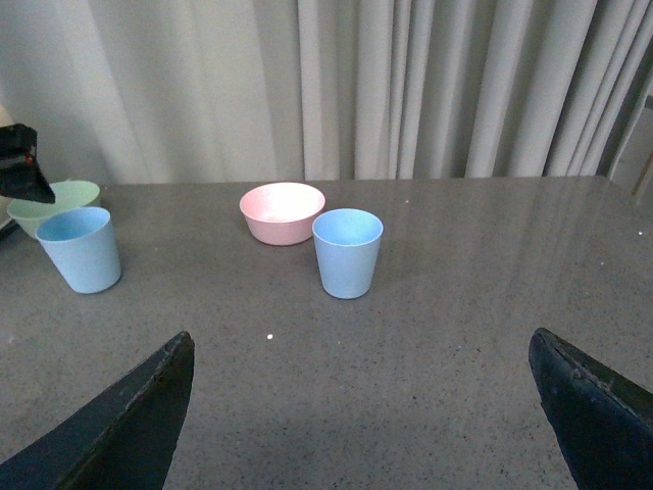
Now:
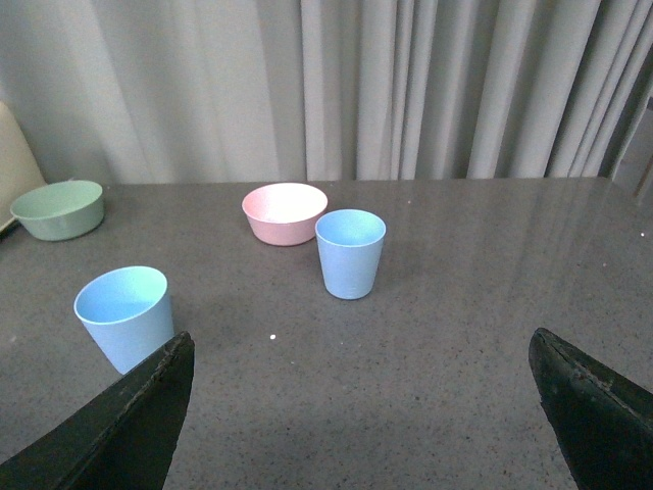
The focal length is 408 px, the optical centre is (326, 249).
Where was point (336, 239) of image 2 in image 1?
[333, 238]
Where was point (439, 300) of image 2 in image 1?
[436, 299]
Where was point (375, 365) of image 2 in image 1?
[373, 365]
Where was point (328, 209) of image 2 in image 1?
[325, 209]
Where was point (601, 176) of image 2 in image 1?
[599, 174]
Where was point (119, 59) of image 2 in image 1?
[116, 59]
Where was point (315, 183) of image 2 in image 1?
[313, 182]
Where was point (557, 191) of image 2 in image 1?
[555, 190]
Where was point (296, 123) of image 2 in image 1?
[293, 122]
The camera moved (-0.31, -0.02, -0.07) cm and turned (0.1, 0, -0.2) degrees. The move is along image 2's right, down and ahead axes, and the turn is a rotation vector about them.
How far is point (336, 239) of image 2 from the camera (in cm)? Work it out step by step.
Match in image 1: (333, 238)
Lens distortion: small
With the camera's turn undone = (333, 238) rotated by (-0.1, 0, 0.2) degrees = (333, 239)
Parallax in x = 333 - 336 = -3 px, too small to triangulate
Estimated depth ≈ 47.5 cm
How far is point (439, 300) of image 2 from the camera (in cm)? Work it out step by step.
Match in image 1: (436, 299)
Lens distortion: small
With the camera's turn undone = (436, 299) rotated by (-0.1, 0, 0.2) degrees = (436, 300)
Parallax in x = 436 - 439 = -3 px, too small to triangulate
Estimated depth ≈ 46.3 cm
